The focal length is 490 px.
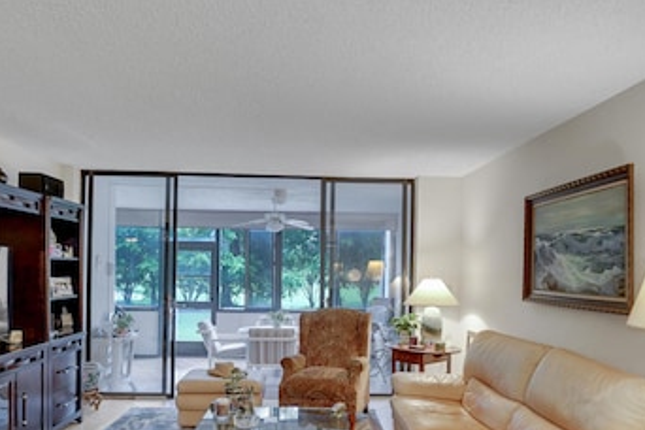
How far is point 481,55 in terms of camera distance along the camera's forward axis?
239cm

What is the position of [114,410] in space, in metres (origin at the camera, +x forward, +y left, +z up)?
(4.71, 2.08, -1.97)

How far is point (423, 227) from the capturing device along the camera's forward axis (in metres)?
5.38

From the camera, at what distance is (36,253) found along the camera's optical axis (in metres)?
3.93

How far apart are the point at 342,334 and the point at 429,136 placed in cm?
218

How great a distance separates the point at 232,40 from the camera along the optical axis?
230 centimetres

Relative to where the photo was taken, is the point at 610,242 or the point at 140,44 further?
the point at 610,242

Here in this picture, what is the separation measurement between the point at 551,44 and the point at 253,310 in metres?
5.50

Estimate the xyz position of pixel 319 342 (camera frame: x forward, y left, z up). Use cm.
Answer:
(485, 3, -132)

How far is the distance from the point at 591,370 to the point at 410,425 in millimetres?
1171

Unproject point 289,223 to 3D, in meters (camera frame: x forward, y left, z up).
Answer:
(6.17, 0.41, -0.14)

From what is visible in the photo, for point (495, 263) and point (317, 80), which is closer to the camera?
point (317, 80)

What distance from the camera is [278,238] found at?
6.51 metres

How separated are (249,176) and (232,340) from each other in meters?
2.61

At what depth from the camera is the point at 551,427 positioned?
2.56 meters

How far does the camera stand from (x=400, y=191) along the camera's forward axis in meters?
5.62

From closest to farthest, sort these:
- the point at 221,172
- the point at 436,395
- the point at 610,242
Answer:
the point at 610,242, the point at 436,395, the point at 221,172

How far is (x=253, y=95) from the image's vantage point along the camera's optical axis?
118 inches

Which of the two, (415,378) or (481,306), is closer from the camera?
(415,378)

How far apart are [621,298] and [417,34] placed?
70.5 inches

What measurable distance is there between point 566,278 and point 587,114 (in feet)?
3.46

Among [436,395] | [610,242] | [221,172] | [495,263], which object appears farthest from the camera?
[221,172]

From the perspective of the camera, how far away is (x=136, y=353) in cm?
643
